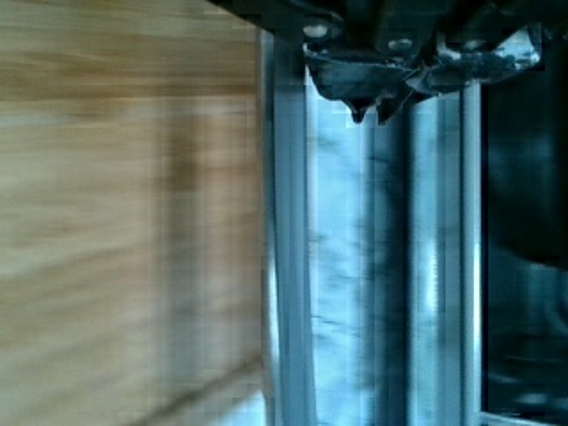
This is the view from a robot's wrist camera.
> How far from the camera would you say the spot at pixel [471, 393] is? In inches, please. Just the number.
12.6
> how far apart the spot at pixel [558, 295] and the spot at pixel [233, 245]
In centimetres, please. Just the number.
35.1
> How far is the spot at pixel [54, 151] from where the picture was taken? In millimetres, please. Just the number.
170
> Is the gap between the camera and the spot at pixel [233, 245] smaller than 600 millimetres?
Yep.
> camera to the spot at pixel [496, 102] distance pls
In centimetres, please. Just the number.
32.2
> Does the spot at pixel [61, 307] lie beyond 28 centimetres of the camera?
Nope.
